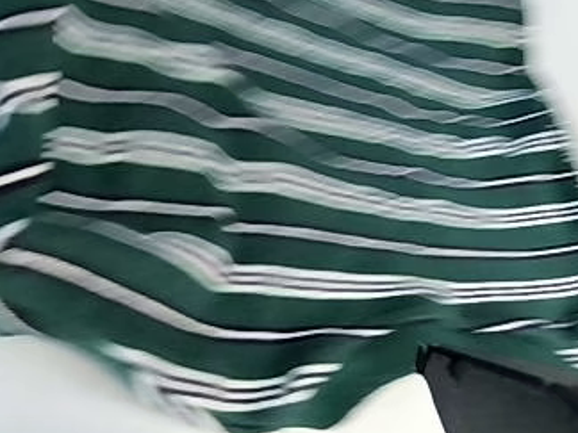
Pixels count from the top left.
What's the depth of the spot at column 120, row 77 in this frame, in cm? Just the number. 18.7
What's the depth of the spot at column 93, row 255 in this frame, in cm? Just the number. 15.2
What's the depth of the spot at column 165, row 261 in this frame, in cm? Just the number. 16.7
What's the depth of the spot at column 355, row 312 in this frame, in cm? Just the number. 21.4
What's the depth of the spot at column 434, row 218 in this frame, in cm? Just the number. 27.5
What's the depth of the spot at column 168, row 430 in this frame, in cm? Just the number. 15.2
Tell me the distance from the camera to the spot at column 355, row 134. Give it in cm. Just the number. 26.8
